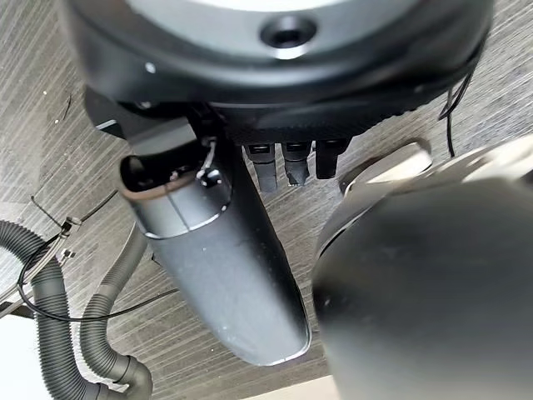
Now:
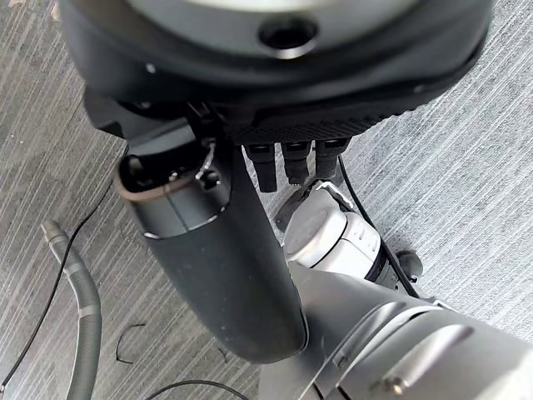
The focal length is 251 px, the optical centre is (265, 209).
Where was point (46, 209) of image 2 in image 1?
hidden
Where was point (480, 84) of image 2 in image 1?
out of view
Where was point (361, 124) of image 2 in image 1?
on the gripper
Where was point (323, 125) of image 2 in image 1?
on the gripper
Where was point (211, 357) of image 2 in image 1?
hidden
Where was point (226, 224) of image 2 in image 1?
on the gripper
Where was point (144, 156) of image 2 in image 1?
on the gripper
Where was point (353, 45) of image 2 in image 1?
on the gripper
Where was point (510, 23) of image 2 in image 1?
out of view
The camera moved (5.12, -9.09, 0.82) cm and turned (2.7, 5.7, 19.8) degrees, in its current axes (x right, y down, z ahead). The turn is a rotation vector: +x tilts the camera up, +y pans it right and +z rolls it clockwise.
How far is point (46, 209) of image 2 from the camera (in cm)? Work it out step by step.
Match in image 1: hidden, so can't triangulate
Estimated depth ≈ 68.3 cm
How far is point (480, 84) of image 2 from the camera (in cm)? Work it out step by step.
Match in image 1: out of view, so can't triangulate
Estimated depth ≈ 50.5 cm
